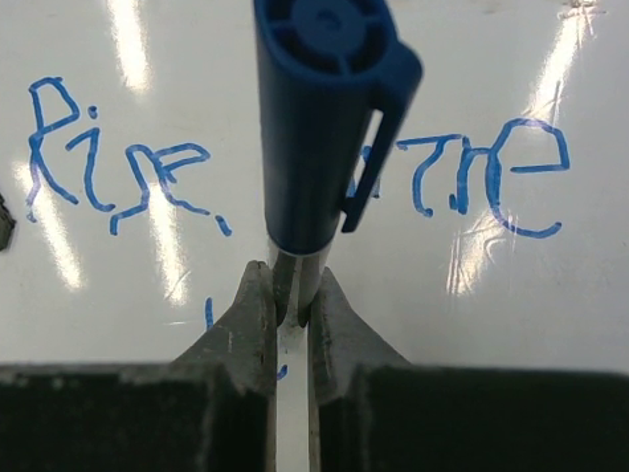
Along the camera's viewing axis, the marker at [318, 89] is 4.8 cm out.
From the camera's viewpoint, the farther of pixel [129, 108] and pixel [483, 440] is pixel [129, 108].
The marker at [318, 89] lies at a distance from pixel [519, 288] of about 16.1 cm.
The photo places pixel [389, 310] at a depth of 19.2 cm.
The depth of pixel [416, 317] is 19.2 cm.
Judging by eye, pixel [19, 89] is 19.4 cm from the camera.
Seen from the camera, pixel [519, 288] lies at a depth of 18.8 cm.
